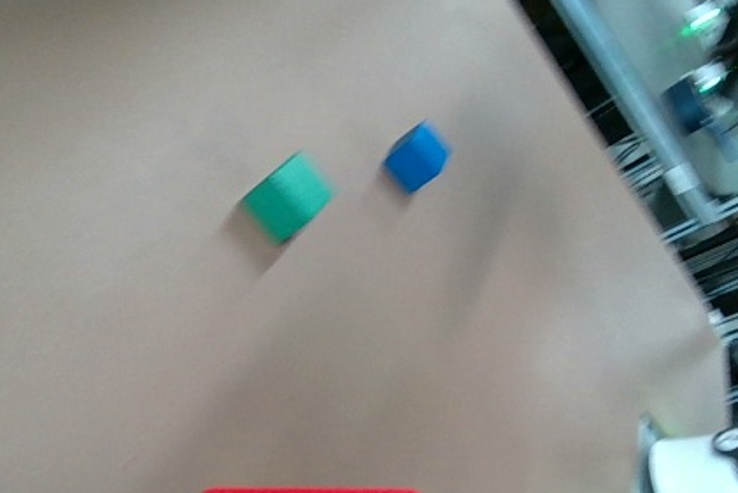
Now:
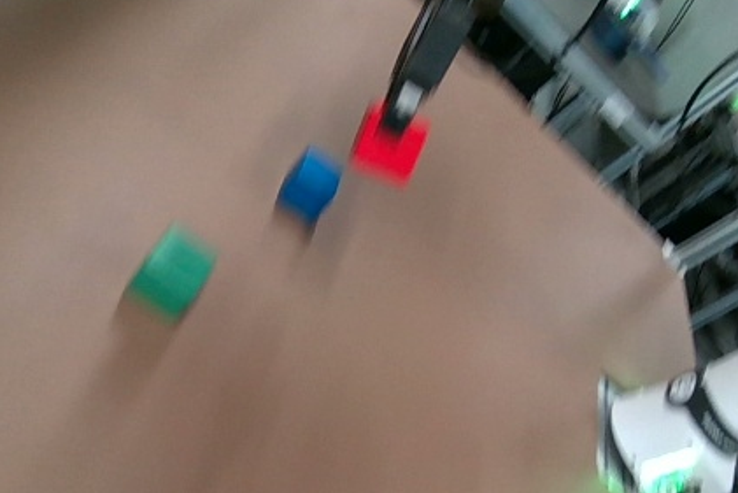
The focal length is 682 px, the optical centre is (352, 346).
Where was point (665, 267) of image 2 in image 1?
[710, 332]
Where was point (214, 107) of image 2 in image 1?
[339, 63]
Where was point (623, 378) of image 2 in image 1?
[664, 423]
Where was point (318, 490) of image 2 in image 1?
[384, 443]
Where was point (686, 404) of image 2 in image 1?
[732, 454]
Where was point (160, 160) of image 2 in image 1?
[286, 95]
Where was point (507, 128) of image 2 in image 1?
[589, 163]
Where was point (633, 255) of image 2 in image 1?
[684, 313]
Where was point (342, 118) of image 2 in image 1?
[447, 108]
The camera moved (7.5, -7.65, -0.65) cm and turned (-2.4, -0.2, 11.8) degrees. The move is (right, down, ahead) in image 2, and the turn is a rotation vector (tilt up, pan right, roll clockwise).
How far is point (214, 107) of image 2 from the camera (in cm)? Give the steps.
In image 1: (339, 63)
Lens distortion: small
Without the rotation = (339, 63) rotated by (2.4, 0.2, -11.8) degrees = (280, 38)
Parallax in y = 38 - 107 = -69 px
Pixels from centre = 38 - 346 = -308 px
Depth = (focal length · move down - pixels from centre · move ahead) / parallax = (682 · (-7.65) - (-308) · (-0.65)) / (-69) = (-5217.3 - 200.2) / (-69) = -5417.5 / (-69) = 78.5 cm
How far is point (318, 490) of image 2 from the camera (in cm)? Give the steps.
In image 1: (384, 443)
Lens distortion: small
Without the rotation = (384, 443) rotated by (2.4, 0.2, -11.8) degrees = (402, 405)
Parallax in y = 405 - 490 = -85 px
Pixels from centre = 405 - 346 = 59 px
Depth = (focal length · move down - pixels from centre · move ahead) / parallax = (682 · (-7.65) - 59 · (-0.65)) / (-85) = (-5217.3 - (-38.35)) / (-85) = -5178.95 / (-85) = 60.9 cm
